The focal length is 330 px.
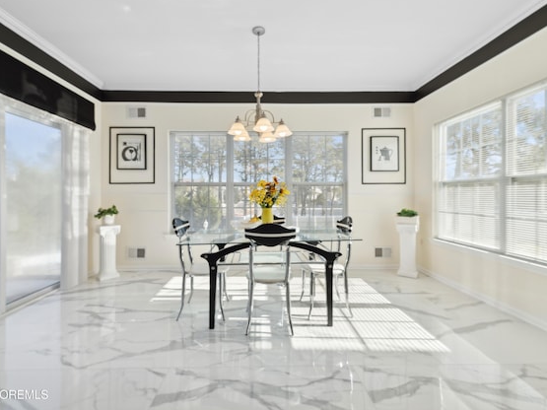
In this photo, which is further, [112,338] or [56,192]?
[56,192]

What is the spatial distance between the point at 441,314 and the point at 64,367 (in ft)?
10.5

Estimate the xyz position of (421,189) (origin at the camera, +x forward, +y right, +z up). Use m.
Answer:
(4.91, 2.20, 0.23)

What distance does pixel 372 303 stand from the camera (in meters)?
3.55

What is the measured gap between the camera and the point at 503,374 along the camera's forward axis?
213 cm

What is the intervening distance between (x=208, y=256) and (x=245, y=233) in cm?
38

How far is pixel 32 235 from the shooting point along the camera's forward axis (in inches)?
139

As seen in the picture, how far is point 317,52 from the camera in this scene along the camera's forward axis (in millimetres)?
3704

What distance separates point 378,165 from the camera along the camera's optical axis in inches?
200

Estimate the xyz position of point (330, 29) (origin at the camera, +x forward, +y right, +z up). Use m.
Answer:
(3.19, 0.56, 1.72)

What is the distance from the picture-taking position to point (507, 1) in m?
2.83

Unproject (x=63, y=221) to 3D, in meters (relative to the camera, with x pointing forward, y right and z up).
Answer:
(3.98, -2.61, -0.20)

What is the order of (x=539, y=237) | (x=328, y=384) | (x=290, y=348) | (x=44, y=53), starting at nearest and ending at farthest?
(x=328, y=384), (x=290, y=348), (x=539, y=237), (x=44, y=53)

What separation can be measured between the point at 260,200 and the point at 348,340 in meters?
1.50

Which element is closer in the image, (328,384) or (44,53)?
(328,384)

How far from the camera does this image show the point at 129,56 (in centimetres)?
377

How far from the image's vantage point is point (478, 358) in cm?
234

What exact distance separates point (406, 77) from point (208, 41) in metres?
2.80

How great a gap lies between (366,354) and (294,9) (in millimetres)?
2877

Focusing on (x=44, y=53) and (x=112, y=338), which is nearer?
(x=112, y=338)

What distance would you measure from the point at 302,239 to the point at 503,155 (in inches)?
88.6

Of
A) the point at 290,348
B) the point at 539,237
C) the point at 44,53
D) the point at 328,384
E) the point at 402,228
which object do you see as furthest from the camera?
the point at 402,228

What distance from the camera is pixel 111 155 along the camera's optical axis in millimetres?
4878
